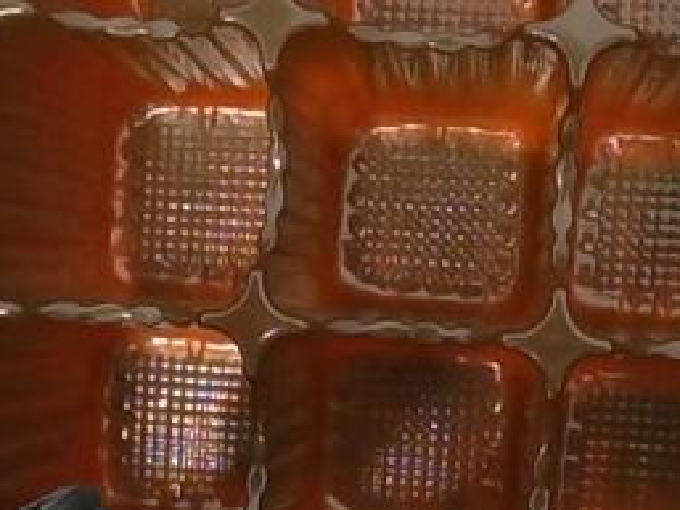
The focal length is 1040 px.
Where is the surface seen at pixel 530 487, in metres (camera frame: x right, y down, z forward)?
(0.030, 0.036, 0.157)

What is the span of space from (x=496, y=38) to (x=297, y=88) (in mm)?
31

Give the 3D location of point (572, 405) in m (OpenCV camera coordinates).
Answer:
(0.036, 0.023, 0.158)

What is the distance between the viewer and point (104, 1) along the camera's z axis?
0.559 ft

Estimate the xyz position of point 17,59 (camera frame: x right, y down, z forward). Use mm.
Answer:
(-46, -28, 157)

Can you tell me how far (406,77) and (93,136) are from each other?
0.162 feet

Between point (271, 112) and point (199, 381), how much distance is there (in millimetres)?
43

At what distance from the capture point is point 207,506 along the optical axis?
160mm

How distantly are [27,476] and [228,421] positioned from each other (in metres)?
0.031

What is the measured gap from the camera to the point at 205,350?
0.531 feet

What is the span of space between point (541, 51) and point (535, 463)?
0.062m

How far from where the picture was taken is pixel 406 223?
0.169 meters

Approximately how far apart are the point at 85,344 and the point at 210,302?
20 millimetres

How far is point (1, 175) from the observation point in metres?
0.153

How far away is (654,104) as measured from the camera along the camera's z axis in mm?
157

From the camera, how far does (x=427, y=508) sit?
161 millimetres

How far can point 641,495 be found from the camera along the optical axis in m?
0.154

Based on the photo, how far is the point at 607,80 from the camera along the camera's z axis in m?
0.155
